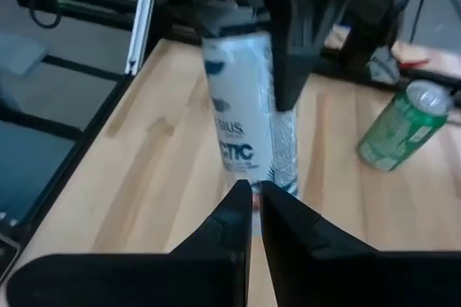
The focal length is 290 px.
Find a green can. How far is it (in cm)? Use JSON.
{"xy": [413, 117], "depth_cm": 33.1}
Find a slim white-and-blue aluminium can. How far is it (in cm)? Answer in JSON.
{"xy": [256, 129], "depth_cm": 18.1}
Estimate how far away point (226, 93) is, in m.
0.173
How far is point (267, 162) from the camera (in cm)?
19.3
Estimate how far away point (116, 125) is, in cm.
40.7
